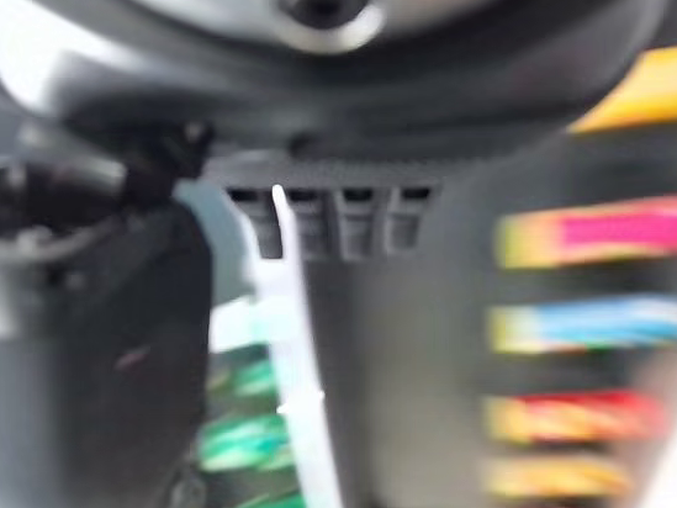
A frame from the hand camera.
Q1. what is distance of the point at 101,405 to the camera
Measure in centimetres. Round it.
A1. 6 centimeters

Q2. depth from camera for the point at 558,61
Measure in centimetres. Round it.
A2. 5 centimeters

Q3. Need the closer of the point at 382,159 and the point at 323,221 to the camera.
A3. the point at 382,159

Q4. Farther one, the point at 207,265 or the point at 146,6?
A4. the point at 207,265

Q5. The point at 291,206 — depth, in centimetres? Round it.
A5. 11 centimeters

